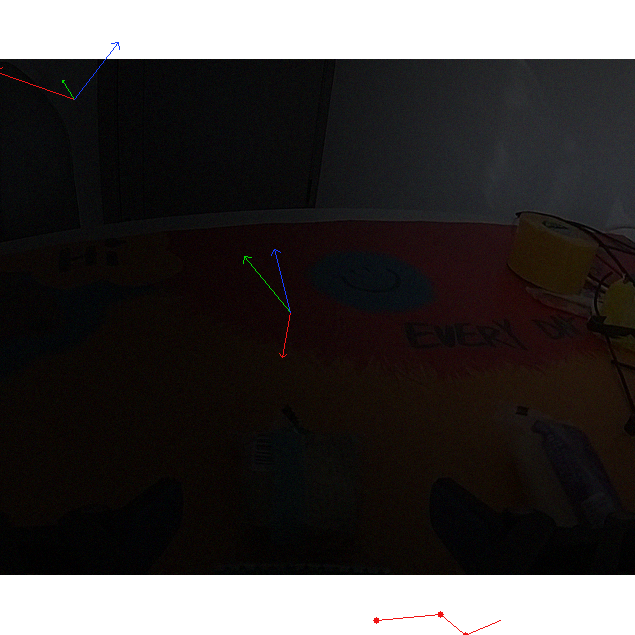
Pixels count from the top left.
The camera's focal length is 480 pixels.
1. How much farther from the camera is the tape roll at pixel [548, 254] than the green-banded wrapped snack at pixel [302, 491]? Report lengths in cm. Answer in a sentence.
Subtracting the depth of the green-banded wrapped snack at pixel [302, 491] from that of the tape roll at pixel [548, 254] gives 21.8cm.
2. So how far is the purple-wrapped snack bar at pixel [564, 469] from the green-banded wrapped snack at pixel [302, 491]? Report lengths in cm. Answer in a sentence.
In the real scene, the purple-wrapped snack bar at pixel [564, 469] and the green-banded wrapped snack at pixel [302, 491] are separated by 11.2cm, point to point.
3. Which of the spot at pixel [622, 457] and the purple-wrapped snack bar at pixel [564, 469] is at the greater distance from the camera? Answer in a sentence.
In this photo, of the spot at pixel [622, 457] and the purple-wrapped snack bar at pixel [564, 469], the more distant one is the spot at pixel [622, 457].
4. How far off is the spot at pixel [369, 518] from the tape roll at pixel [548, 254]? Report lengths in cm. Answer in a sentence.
The distance separating the tape roll at pixel [548, 254] and the spot at pixel [369, 518] is roughly 30.7cm.
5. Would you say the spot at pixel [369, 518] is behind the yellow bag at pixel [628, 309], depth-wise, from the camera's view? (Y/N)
N
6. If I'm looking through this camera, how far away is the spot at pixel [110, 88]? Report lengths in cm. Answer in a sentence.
In camera coordinates, the spot at pixel [110, 88] has a depth of 147.1cm.
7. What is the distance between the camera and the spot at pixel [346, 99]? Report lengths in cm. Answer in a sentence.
The spot at pixel [346, 99] sits 165.8cm from the camera.
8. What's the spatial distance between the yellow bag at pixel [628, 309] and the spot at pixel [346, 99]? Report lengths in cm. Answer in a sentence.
Measured in 3D, the distance from the yellow bag at pixel [628, 309] to the spot at pixel [346, 99] is 154.7cm.
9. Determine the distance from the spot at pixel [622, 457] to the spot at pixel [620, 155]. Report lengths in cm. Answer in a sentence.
The spot at pixel [622, 457] and the spot at pixel [620, 155] are 67.1cm apart.
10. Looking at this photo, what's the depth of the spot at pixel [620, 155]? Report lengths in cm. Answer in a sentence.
Measured from the camera, the spot at pixel [620, 155] is 68.1cm away.
